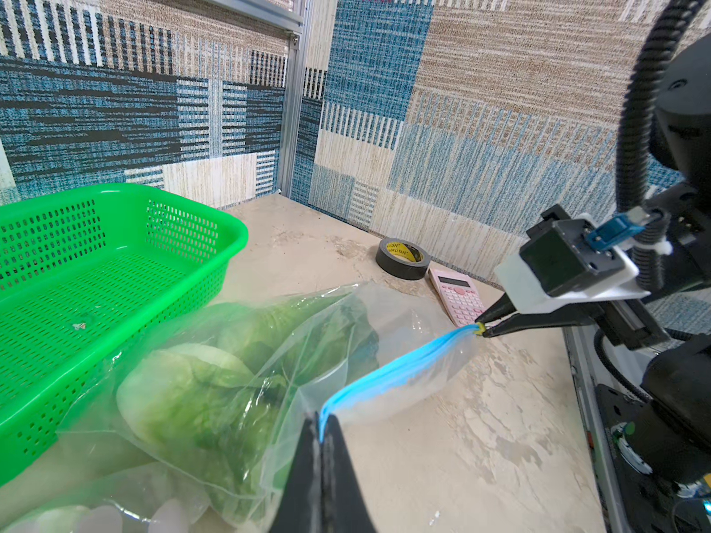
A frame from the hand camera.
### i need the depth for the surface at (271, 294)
456 mm

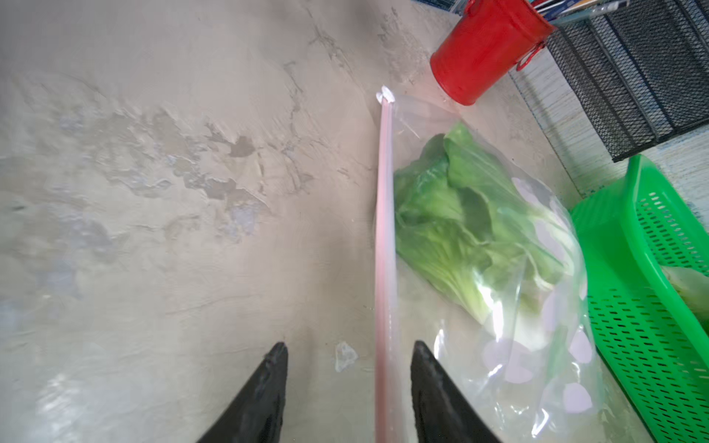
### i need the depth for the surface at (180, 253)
144 mm

